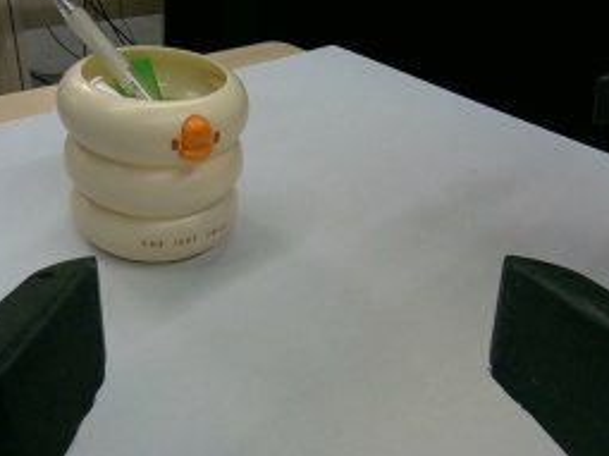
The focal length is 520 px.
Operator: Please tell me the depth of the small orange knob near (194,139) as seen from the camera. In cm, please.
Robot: 24.9
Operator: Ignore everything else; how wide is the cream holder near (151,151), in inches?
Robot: 3.7
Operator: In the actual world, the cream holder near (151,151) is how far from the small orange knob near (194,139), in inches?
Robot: 0.9
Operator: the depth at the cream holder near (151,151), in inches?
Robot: 9.9
